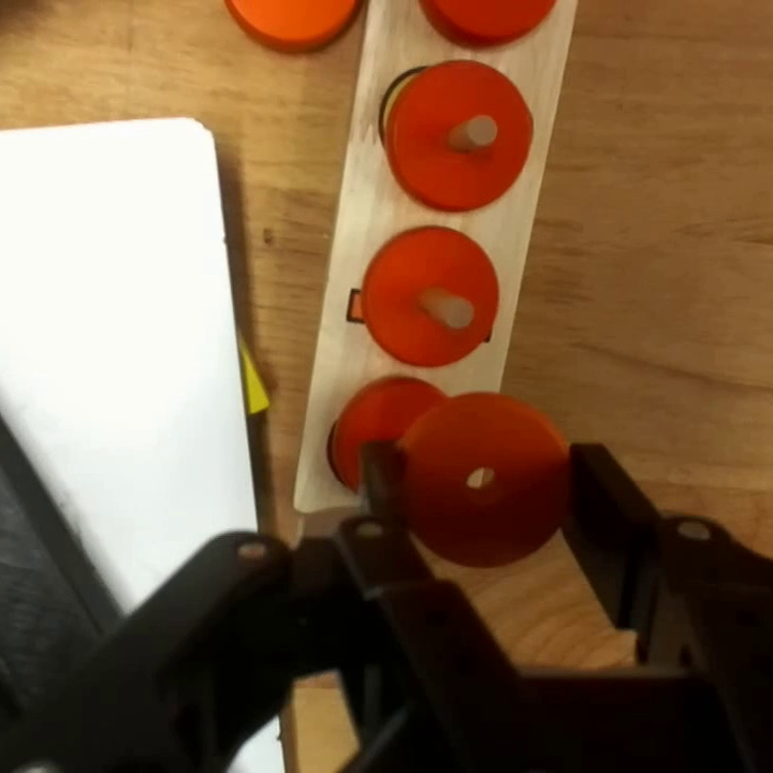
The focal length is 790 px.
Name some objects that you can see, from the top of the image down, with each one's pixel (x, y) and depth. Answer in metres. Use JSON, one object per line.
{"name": "wooden peg board", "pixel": [398, 38], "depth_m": 0.200}
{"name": "yellow object", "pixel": [257, 396], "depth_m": 0.211}

